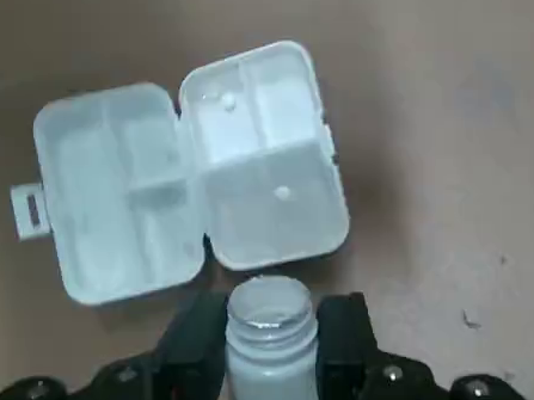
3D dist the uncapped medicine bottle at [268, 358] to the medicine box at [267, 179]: 5.0 inches
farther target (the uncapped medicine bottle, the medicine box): The medicine box
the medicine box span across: 4.1 inches
